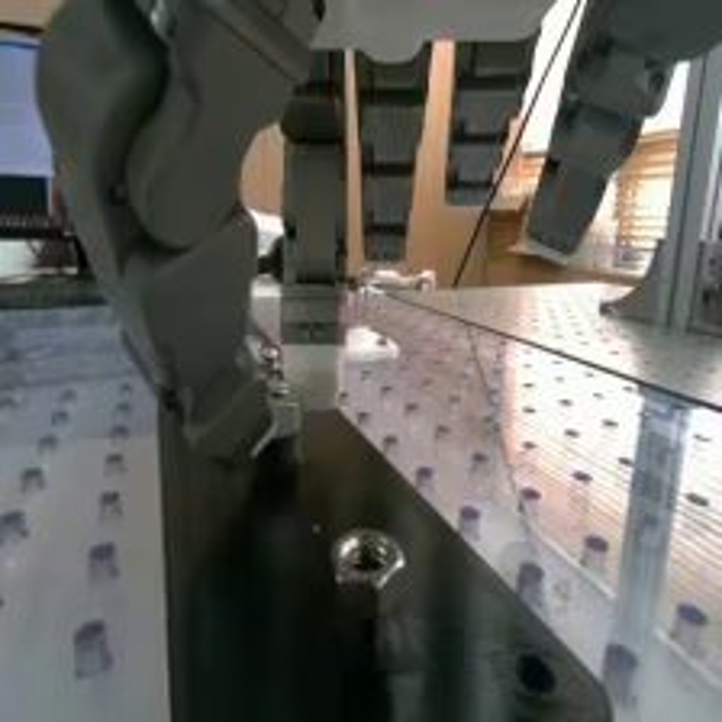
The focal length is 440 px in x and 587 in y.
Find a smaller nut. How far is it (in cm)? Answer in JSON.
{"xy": [365, 559], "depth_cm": 8.5}
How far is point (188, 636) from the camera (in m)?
0.083
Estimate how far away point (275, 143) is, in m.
2.566
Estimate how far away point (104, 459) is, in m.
0.158
